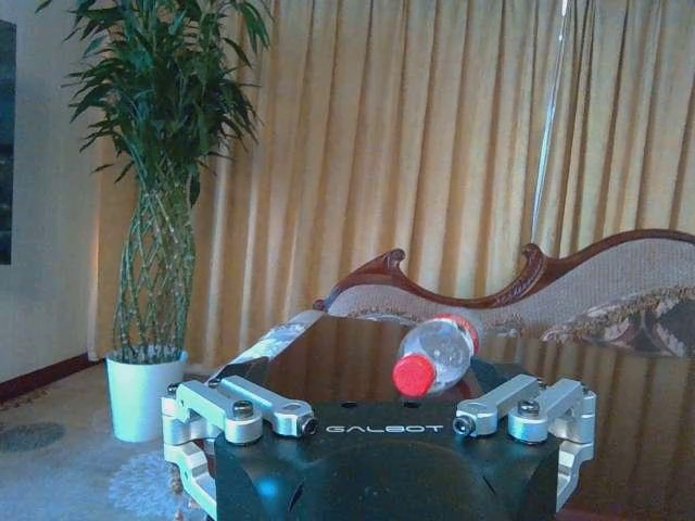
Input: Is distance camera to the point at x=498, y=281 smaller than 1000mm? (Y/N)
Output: N.
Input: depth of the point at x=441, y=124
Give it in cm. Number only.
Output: 229.6
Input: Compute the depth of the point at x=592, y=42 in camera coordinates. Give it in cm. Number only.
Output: 221.3
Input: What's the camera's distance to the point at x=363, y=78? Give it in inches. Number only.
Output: 92.0
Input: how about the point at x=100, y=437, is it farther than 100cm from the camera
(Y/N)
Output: Y.
